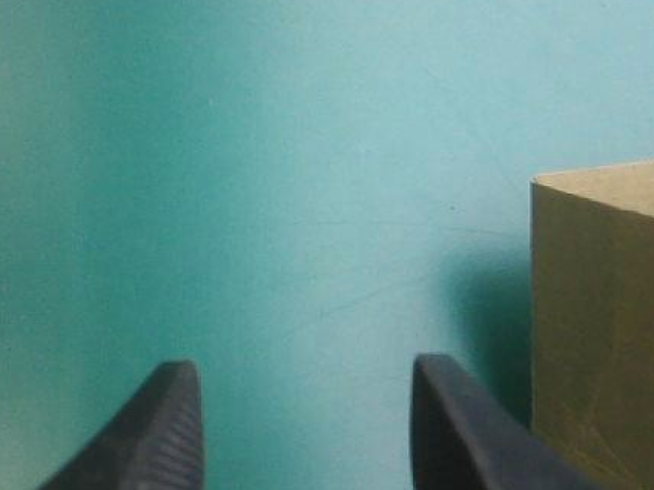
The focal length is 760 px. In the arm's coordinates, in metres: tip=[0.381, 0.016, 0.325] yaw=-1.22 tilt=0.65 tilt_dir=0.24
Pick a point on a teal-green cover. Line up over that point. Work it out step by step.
Teal-green cover: at (275, 112)
Where the gripper would land: (264, 428)
Offset right in the picture ≈ 0.009 m
Offset up in the picture ≈ 0.163 m
Picture right, in the arm's axes = (cos(yaw), sin(yaw)) = (cos(-1.22), sin(-1.22)) = (0.344, -0.939)
Picture up, in the arm's axes = (-sin(yaw), cos(yaw)) = (0.939, 0.344)
Move = offset right * picture right + offset up * picture up = 0.009 * (0.344, -0.939) + 0.163 * (0.939, 0.344) = (0.156, 0.048) m
New position = tip + move = (0.381, 0.016) + (0.156, 0.048) = (0.537, 0.064) m
Length of the move = sqrt(0.156^2 + 0.048^2) = 0.163 m
Already lined up (within 0.02 m)? 0.163 >= 0.02, so no
